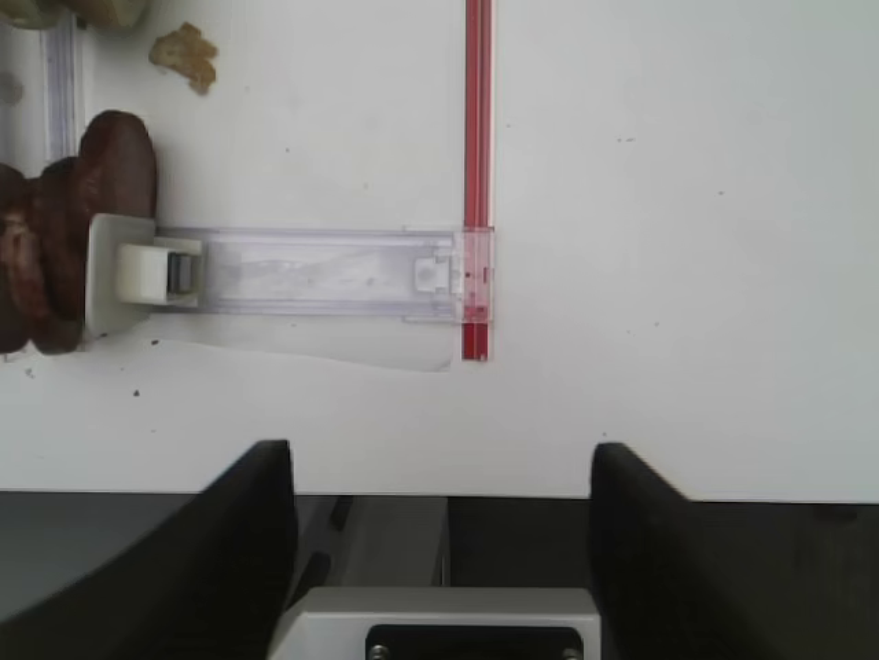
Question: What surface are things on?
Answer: A flat white surface with crumbs on it.

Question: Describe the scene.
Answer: A gripper with two dark fingers is over the edge of a white surface scattered with small crumbs. On the left, brown, rounded food-like items sit against a white block attached to a clear plastic strip. The strip meets a red rail that runs up to the top of the view.

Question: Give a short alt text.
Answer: Wrist-camera view of a white surface with brown food-like items, a clear plastic pusher and a red rail.

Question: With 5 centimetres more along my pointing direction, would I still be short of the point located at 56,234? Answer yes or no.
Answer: Yes

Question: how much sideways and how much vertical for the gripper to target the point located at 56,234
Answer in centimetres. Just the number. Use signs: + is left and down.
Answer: [+12.3, -1.7]

